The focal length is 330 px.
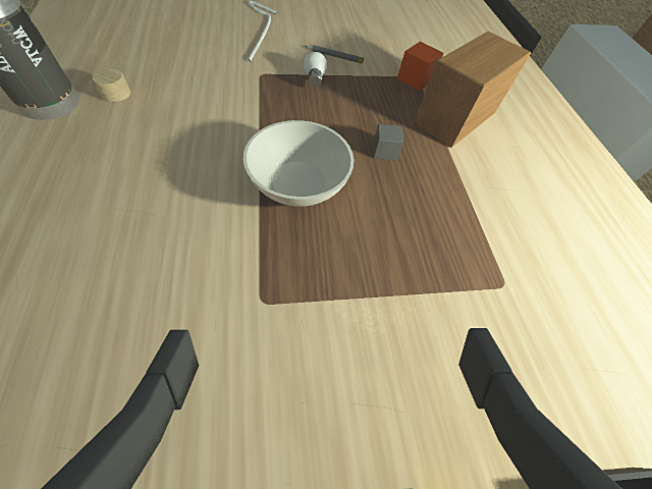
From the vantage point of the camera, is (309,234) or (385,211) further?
(385,211)

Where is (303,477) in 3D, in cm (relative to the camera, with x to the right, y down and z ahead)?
(-1.5, 15.1, 21.2)

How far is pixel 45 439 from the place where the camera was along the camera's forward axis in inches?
8.29

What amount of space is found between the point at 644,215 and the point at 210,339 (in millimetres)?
466

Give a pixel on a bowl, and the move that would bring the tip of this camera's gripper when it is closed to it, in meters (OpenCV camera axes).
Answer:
(299, 162), offset (-0.030, -0.126, 0.235)

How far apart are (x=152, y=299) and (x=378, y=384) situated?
0.628ft

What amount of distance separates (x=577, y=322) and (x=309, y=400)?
0.242 meters

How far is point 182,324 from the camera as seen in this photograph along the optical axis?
0.841 ft

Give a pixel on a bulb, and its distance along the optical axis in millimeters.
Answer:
(315, 68), 415 millimeters

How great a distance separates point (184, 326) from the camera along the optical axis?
0.839ft

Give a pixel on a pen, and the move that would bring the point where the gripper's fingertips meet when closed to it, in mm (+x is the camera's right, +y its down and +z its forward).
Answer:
(336, 54), offset (15, -311, 352)

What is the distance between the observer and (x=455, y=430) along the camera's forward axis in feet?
0.765

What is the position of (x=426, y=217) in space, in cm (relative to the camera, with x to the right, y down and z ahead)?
(10.2, -2.8, 33.3)

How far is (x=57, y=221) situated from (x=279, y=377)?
9.68 inches

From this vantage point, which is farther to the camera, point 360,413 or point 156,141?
point 156,141

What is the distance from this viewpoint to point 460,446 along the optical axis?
0.228 meters

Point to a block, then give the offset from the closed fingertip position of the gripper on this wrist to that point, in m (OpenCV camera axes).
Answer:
(469, 87), offset (0.146, -0.199, 0.217)

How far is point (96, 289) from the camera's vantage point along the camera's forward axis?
10.44 inches

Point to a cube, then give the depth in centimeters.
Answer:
[387,142], 35.1 centimeters

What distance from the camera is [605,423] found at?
0.801ft

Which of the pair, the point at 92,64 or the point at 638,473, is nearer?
the point at 638,473

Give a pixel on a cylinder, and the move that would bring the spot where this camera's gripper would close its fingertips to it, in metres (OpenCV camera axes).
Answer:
(111, 85), offset (-0.243, -0.217, 0.250)

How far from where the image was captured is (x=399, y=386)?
246 mm
